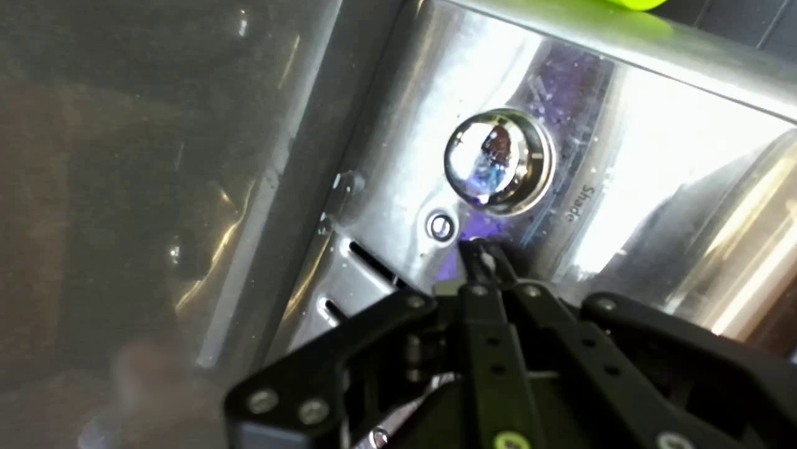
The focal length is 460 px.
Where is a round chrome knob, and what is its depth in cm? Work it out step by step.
Location: (499, 150)
Opposite edges: (447, 144), (551, 176)
Size in pixels = √((551 - 447)² + (176 - 144)²) = 109 px
Physical size ≈ 4.0 cm
Distance from the camera = focal length × physical size / size in pixels = 460 × 4.0 / 109 = 16.9 cm
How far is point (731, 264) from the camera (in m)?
0.143
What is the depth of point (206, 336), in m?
0.264
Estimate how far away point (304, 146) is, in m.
0.236
